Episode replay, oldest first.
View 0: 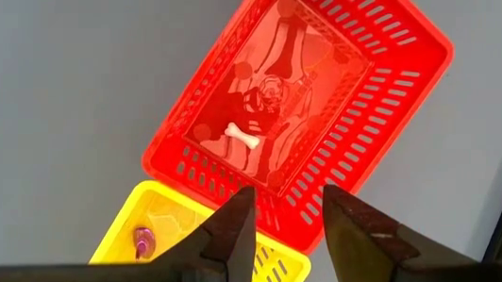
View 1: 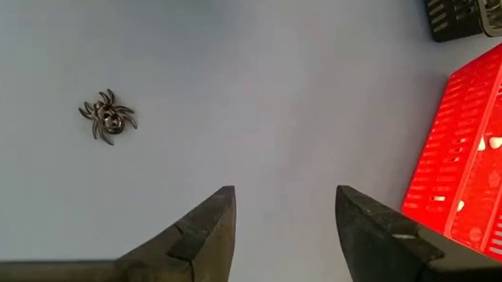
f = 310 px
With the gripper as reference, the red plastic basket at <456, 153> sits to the right.
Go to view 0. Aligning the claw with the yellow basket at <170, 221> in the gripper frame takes 74 mm to the left and 68 mm down.
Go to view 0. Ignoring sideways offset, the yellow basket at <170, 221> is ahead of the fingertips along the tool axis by 92 mm.
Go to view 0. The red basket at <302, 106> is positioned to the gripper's right.
